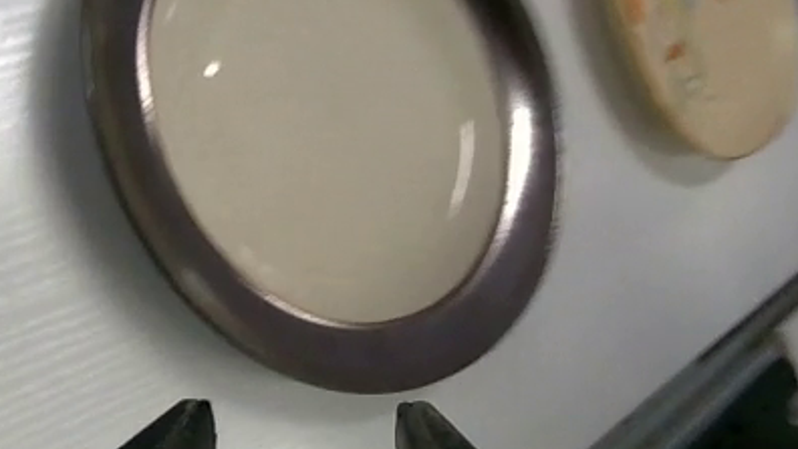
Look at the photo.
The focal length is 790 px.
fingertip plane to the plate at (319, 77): 19.5 centimeters
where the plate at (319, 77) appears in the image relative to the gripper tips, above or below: above
